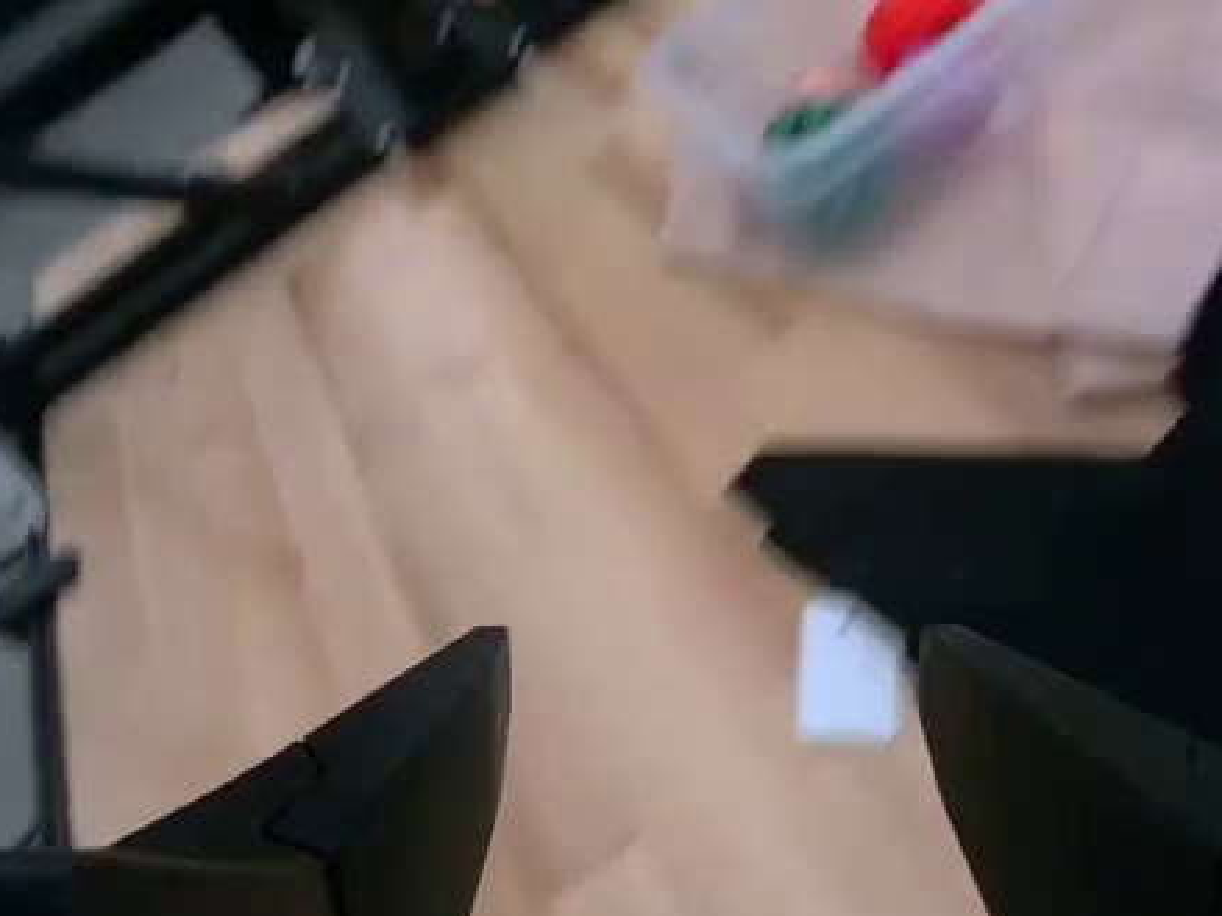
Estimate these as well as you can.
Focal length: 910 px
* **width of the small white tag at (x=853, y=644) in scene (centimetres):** 4
